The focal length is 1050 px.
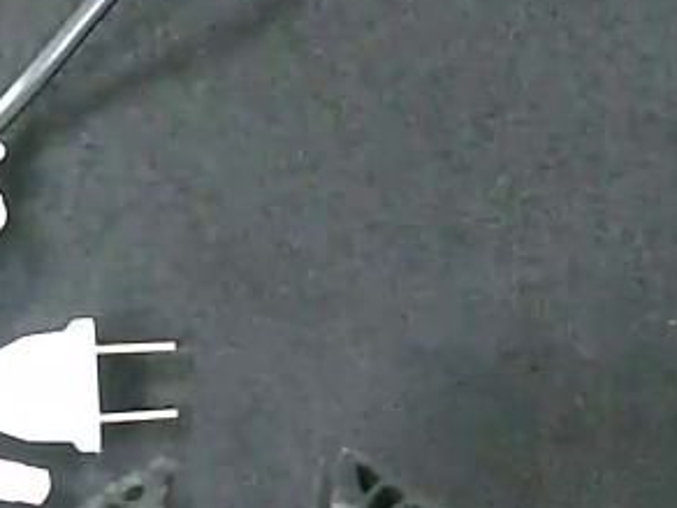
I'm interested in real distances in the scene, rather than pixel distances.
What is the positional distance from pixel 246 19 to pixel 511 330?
0.081 metres

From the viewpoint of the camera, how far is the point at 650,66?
8.72 inches

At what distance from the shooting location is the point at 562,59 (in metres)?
0.220

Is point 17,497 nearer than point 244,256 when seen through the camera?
Yes

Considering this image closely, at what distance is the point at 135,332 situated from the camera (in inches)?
7.78

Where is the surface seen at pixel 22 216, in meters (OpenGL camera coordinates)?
(-0.061, 0.007, -0.201)

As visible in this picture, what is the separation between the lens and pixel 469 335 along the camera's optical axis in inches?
8.01

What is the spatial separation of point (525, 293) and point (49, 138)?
9.7 centimetres

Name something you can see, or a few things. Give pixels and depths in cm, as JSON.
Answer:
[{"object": "two-prong plug", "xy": [24, 386], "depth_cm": 17.8}, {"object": "table", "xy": [661, 165], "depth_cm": 21.6}]

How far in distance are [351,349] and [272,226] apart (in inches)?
1.12

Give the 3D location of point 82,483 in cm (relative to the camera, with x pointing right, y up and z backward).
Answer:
(-4.7, -4.2, -18.9)

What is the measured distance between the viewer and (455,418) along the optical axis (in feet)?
0.652

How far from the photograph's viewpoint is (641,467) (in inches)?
7.86

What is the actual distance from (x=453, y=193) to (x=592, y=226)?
2.8 cm

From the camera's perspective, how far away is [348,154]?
21.1 centimetres

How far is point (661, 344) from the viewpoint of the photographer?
0.677 ft

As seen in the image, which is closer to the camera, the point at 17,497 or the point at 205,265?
the point at 17,497
